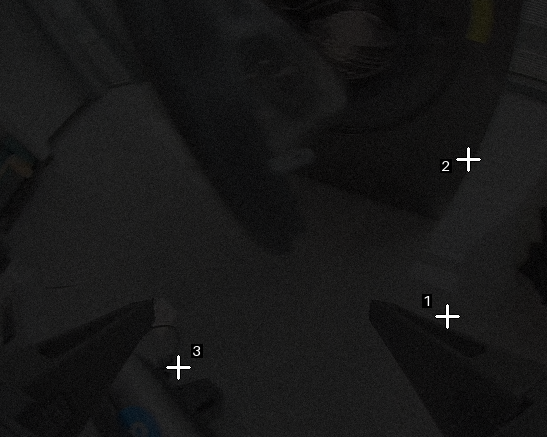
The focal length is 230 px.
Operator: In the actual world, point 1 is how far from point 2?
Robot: 33.7 centimeters
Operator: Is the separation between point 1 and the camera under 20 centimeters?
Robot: no
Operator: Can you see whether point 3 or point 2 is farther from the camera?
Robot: point 3
